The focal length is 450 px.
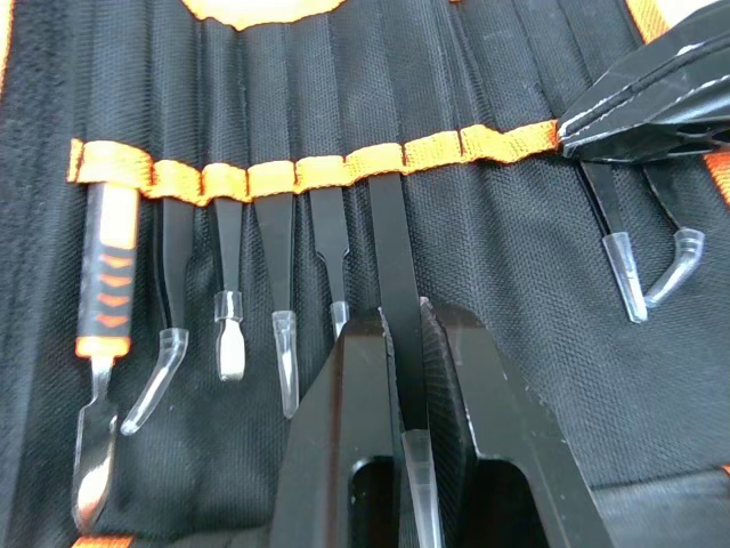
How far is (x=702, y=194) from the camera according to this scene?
0.12 m

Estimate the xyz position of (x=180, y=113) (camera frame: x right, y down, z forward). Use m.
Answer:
(-0.048, -0.042, 0.118)

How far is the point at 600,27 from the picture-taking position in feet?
0.45

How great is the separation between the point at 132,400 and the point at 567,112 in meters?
0.13

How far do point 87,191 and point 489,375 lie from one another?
0.09 metres

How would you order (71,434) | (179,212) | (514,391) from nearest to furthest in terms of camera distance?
(514,391) < (71,434) < (179,212)

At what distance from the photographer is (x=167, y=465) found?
98mm

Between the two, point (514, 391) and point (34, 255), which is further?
point (34, 255)

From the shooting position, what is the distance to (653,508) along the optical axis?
9.2cm

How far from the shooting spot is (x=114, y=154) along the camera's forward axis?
0.10 m

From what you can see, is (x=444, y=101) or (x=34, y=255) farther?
(x=444, y=101)

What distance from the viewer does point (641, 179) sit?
0.394ft

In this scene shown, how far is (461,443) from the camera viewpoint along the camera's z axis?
0.199ft

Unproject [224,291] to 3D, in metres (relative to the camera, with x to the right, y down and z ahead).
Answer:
(-0.034, 0.004, 0.108)

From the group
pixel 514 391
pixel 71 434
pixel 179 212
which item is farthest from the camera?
pixel 179 212

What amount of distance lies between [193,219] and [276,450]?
0.193 ft

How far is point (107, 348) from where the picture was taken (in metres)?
0.09

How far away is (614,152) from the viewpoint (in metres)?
0.12

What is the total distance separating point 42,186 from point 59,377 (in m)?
0.04

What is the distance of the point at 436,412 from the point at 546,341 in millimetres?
38

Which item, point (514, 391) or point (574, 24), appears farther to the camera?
point (574, 24)

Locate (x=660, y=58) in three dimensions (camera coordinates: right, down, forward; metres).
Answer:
(0.073, -0.053, 0.109)

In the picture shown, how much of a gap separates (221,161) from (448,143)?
0.06 metres
